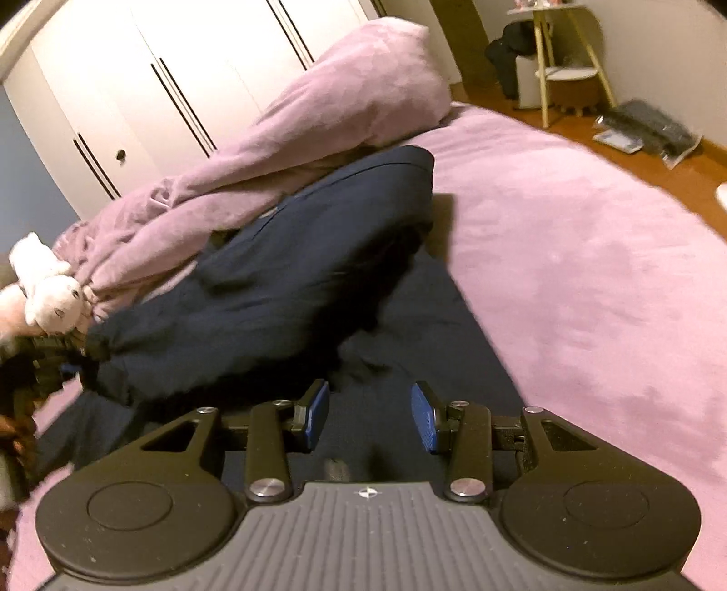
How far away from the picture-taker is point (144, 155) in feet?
5.510

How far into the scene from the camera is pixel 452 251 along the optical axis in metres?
0.294

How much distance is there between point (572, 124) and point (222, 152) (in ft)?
5.786

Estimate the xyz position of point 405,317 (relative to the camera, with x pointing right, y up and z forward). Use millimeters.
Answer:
(26, -6, 235)

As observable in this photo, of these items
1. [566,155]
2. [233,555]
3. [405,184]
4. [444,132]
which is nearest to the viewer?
[233,555]

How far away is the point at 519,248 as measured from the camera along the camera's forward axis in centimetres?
25.8

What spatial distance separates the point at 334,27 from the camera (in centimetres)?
143.8

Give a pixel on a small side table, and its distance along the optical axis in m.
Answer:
(570, 73), 1.218 m

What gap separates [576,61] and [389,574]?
221.5 centimetres

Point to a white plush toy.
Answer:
(43, 287)

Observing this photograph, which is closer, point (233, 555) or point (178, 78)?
point (233, 555)

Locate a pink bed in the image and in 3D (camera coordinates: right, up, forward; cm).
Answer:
[568, 255], at (15.4, 4.1, 22.7)

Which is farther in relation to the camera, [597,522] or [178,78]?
[178,78]

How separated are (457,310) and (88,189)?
2659mm

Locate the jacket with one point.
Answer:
(291, 282)

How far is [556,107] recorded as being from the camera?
149.4cm

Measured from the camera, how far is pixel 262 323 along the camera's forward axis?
0.695 feet

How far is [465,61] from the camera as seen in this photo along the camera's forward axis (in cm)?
259.9

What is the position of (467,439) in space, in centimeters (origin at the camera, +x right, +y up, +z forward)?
(2.3, -3.1, 7.4)

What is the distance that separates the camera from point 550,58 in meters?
1.293

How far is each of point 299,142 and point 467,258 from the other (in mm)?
426
